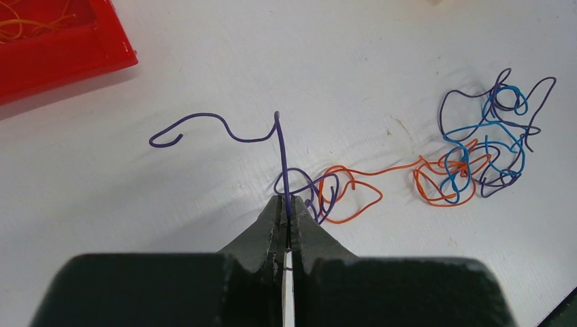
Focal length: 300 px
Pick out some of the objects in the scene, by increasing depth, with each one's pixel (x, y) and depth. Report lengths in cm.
red plastic bin: [95, 43], 17.2 cm
orange string: [440, 167], 27.2 cm

